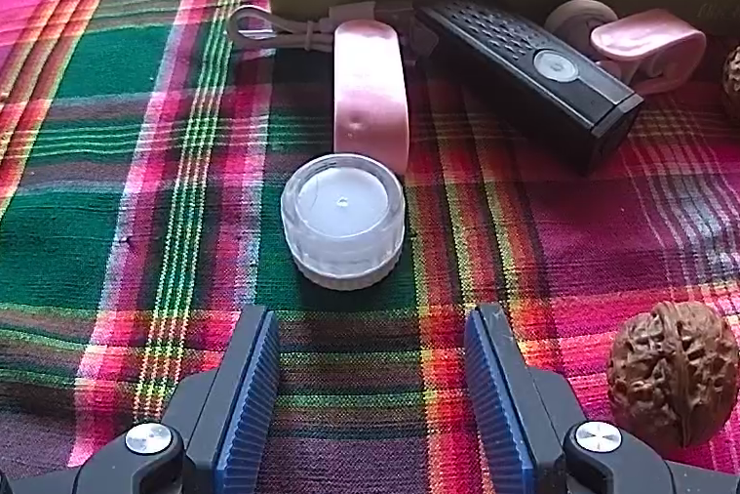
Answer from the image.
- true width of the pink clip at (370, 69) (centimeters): 2
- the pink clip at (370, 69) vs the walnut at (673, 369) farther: pink clip
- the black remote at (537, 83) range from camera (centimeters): 15
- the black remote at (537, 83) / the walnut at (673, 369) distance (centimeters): 8
